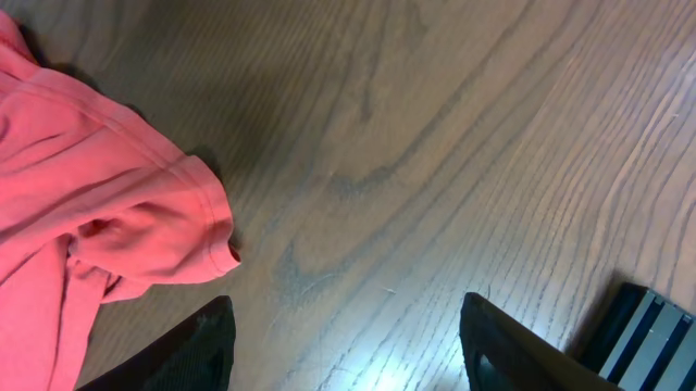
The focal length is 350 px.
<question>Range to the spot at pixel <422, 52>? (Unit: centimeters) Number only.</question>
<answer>24.9</answer>
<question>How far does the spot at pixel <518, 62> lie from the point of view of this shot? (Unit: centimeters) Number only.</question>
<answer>24.9</answer>
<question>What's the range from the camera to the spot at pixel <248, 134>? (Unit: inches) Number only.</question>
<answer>9.7</answer>
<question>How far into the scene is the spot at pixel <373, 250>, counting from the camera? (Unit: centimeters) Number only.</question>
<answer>24.1</answer>
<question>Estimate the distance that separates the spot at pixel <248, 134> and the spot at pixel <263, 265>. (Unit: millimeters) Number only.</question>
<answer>92</answer>
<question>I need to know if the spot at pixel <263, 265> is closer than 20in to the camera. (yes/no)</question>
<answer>Yes</answer>
